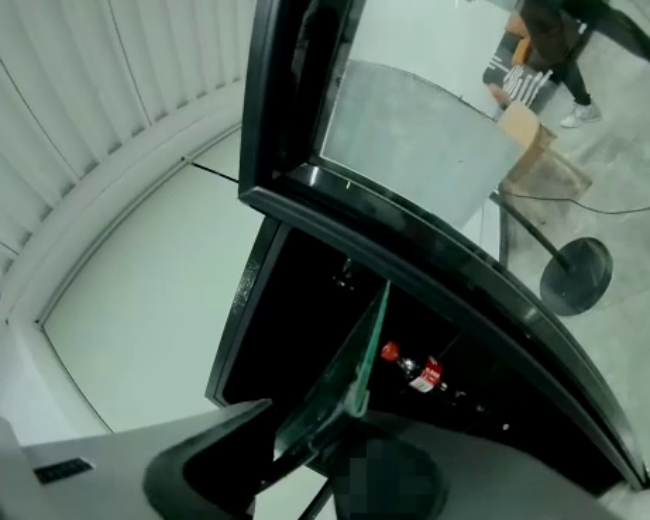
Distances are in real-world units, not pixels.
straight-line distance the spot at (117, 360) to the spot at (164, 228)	80 centimetres
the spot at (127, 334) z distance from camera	76 centimetres
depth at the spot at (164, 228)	109 centimetres
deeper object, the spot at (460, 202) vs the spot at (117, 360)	the spot at (117, 360)
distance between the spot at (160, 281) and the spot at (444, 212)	125 centimetres
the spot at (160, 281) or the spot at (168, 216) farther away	the spot at (168, 216)
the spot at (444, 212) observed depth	12 centimetres
